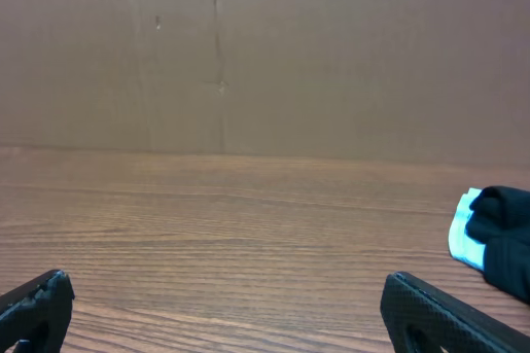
Q1. Where along the depth axis is the fabric at (514, 219), counting from the camera (centimetres)? Leave out the unit.
A1. 38.3

Q2. How far sideways must you move the gripper to be aligned with the fabric at (514, 219) (centimetres)?
A2. 33.1 right

